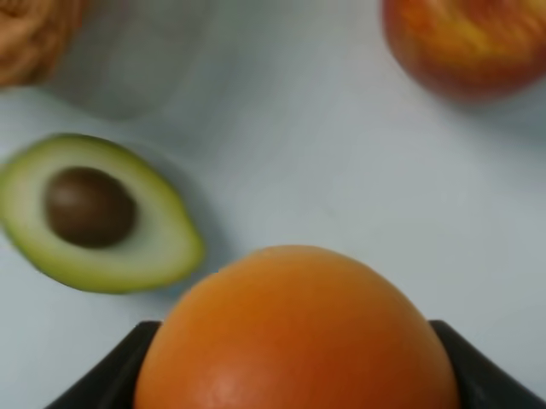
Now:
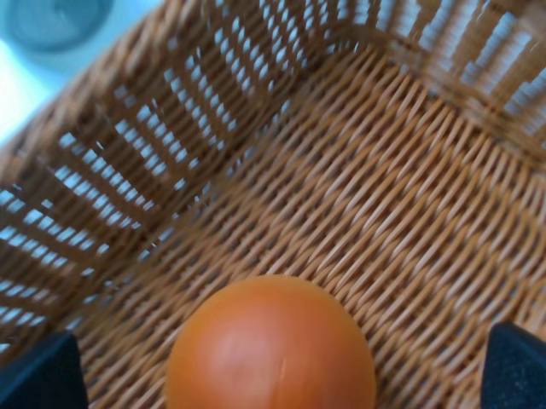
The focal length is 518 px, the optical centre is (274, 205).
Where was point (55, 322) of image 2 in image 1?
out of view
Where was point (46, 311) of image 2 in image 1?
out of view
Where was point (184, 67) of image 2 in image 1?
out of view
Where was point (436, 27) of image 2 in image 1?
out of view
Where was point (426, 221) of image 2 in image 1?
out of view
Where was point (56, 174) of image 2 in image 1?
out of view
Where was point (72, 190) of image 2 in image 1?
out of view
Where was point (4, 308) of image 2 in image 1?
out of view
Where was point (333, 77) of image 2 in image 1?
out of view
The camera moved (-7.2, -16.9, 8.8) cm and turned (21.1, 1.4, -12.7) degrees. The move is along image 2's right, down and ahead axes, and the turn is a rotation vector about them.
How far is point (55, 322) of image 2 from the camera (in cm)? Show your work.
In image 1: out of view, so can't triangulate
Depth by eye: about 19.3 cm
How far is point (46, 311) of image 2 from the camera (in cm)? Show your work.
In image 1: out of view, so can't triangulate
Depth by eye: about 18.8 cm
